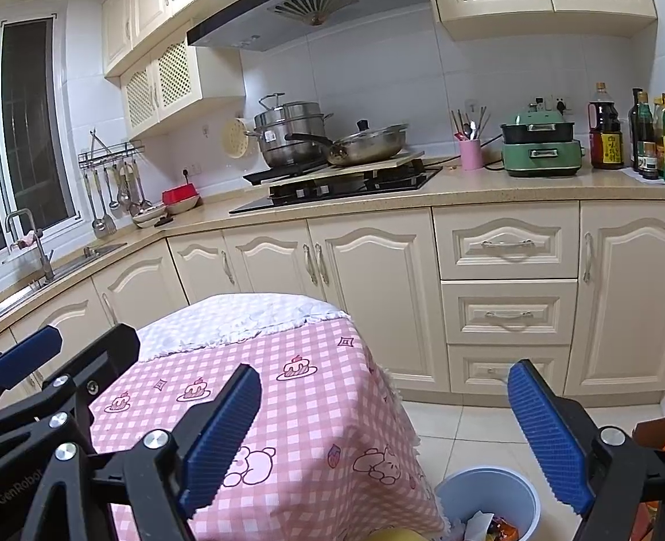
<question>how far away is the surface at (429, 489) from the camera in this shot
A: 493 mm
B: 829 mm</question>
<answer>A</answer>
<question>What's the difference between how far the surface at (147, 79) is and how far the surface at (575, 432) is from the camera?
A: 540 mm
B: 1509 mm
C: 903 mm
D: 323 mm</question>
<answer>B</answer>
<question>Along the viewing direction, how far away is the surface at (527, 20)?
A: 1621 mm
B: 840 mm</question>
<answer>B</answer>
<question>Check whether the distance from the camera to the surface at (447, 91) is below 500 mm.
A: No
B: Yes</question>
<answer>A</answer>
<question>Looking at this photo, what's the depth of the surface at (482, 188)?
A: 212 mm
B: 540 mm
C: 863 mm
D: 339 mm</question>
<answer>C</answer>
<question>Range to the surface at (371, 13)?
A: 1234 mm
B: 2567 mm</question>
<answer>A</answer>
<question>Estimate the distance that separates the surface at (371, 13) and the surface at (527, 20).
A: 681 mm
B: 1169 mm</question>
<answer>A</answer>
